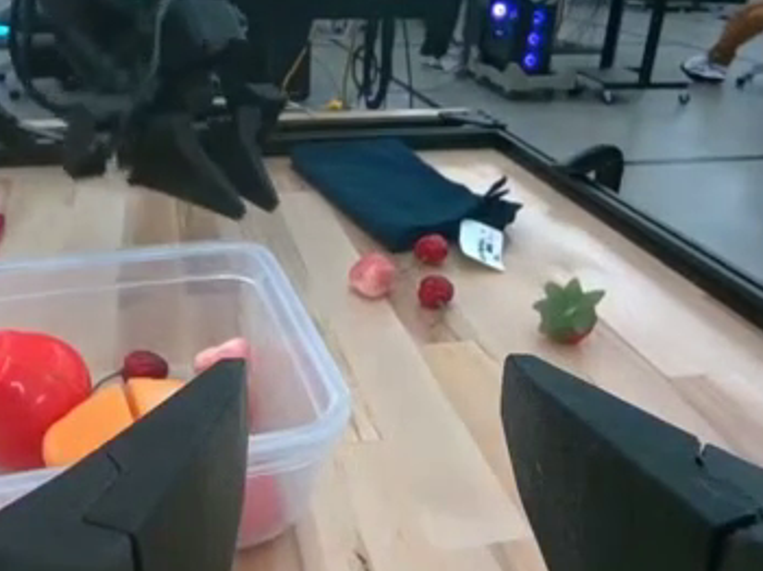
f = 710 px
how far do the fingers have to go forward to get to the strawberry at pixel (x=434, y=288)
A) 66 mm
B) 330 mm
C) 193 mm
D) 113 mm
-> B
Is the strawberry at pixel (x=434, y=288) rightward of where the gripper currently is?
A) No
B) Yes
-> B
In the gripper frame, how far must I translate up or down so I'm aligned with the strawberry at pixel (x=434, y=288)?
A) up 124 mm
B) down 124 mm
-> B
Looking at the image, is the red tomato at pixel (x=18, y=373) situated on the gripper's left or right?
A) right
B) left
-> B
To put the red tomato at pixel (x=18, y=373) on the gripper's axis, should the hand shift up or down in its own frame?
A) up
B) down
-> B
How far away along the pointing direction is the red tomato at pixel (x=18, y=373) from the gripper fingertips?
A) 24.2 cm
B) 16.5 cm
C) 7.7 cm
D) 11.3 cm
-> B
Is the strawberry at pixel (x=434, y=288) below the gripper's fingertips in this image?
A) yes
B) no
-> B
